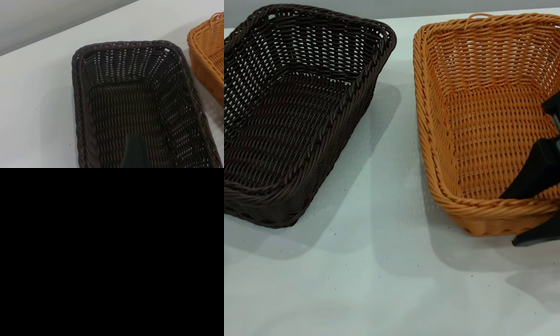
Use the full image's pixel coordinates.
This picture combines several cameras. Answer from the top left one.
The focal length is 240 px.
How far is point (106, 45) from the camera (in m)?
0.439
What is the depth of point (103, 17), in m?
0.633
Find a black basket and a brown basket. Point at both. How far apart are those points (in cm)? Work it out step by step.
Black basket: pixel (129, 98), depth ≈ 49.9 cm
Brown basket: pixel (208, 51), depth ≈ 53.4 cm
Difference across the image ≈ 20.5 cm
Depth difference = 53.4 − 49.9 = 3.5 cm
Straight-line distance = √(difference across the image² + depth difference²) = √(20.5² + 3.5²) = 20.8 cm
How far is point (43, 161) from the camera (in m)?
0.449
